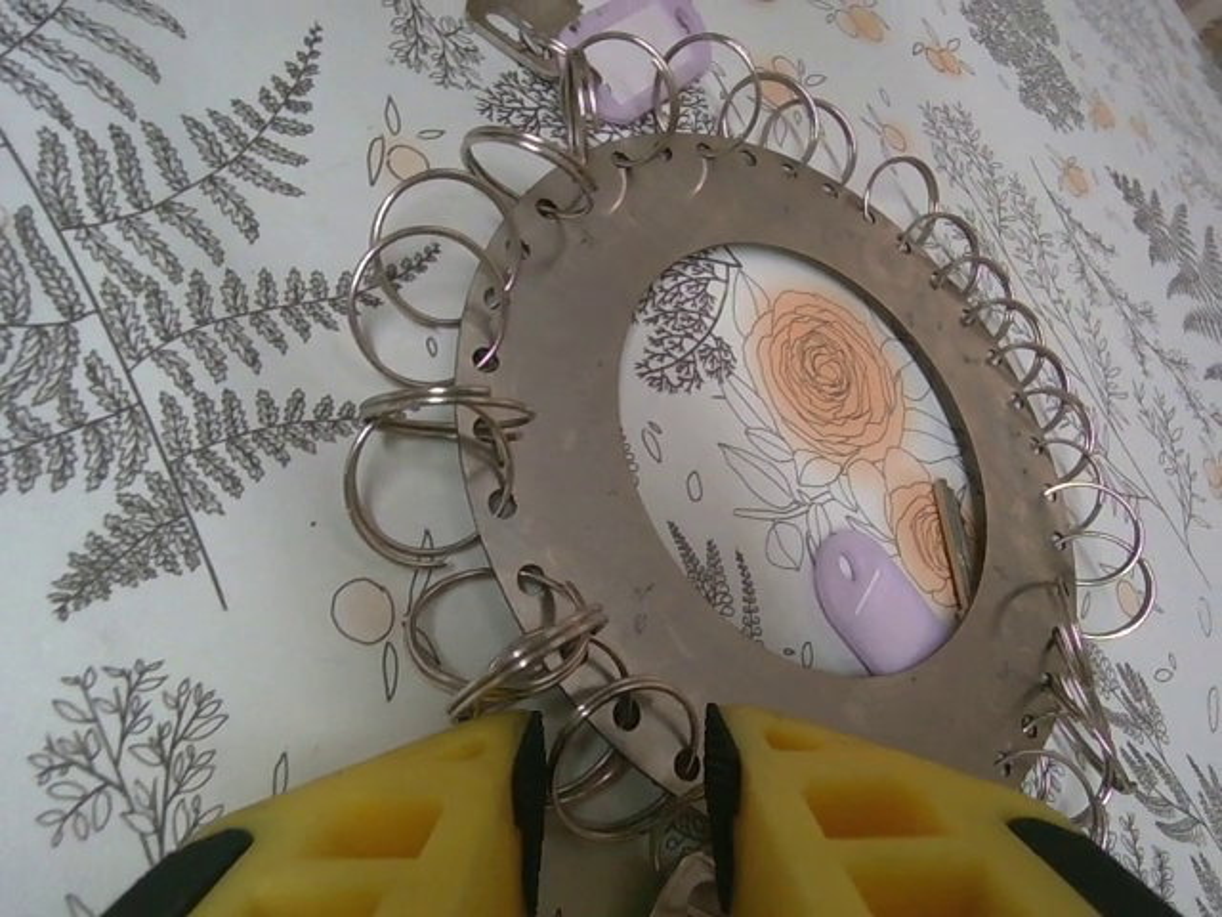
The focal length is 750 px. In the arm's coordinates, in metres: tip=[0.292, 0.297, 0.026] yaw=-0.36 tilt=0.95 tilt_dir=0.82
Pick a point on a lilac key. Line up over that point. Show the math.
Lilac key: pixel (875, 610)
Spot straight below the gripper: (592, 746)
Gap right in the image ~ 0.059 m
Gap up in the image ~ 0.024 m
Image right, in the arm's axes = (cos(yaw), sin(yaw)) = (cos(-0.36), sin(-0.36)) = (0.936, -0.352)
Image up, in the arm's axes = (-sin(yaw), cos(yaw)) = (0.352, 0.936)
Move = gap right * image right + gap up * image up = 0.059 * (0.936, -0.352) + 0.024 * (0.352, 0.936) = (0.064, 0.002) m
New position = tip + move = (0.292, 0.297) + (0.064, 0.002) = (0.356, 0.299) m
Length of the move = sqrt(0.064**2 + 0.002**2) = 0.064 m
Lined up before moving (within 0.02 m)? 0.064 >= 0.02, so no
